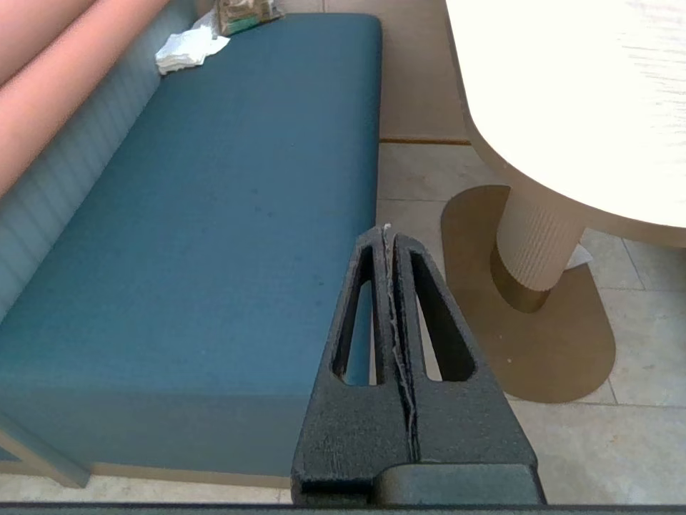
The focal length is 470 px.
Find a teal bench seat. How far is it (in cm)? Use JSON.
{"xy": [149, 358], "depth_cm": 58.6}
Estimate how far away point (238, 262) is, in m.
0.69
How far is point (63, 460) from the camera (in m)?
0.79
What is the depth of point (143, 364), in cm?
58.1
